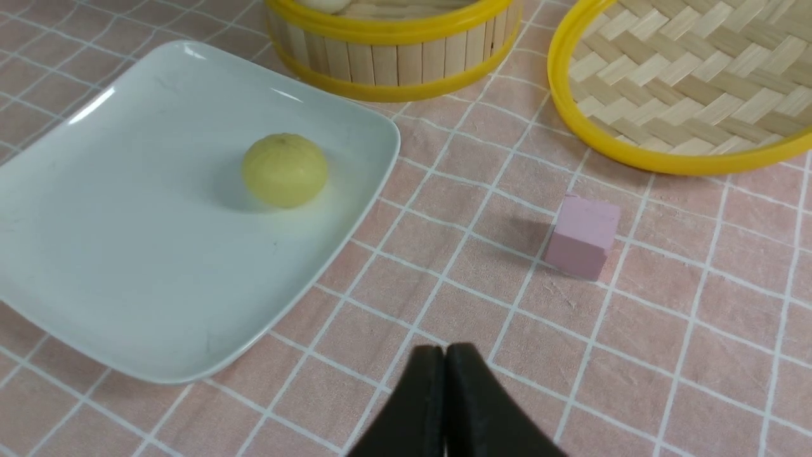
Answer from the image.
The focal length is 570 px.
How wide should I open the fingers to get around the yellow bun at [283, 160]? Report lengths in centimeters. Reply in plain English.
Best guess: 5.4 cm.

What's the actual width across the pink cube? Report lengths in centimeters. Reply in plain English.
Somewhere near 3.4 cm.

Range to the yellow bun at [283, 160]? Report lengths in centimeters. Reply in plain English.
I'd estimate 36.3 cm.

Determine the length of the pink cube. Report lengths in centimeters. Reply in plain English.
Somewhere around 4.7 cm.

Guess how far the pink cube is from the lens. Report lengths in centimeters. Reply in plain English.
34.1 cm or so.

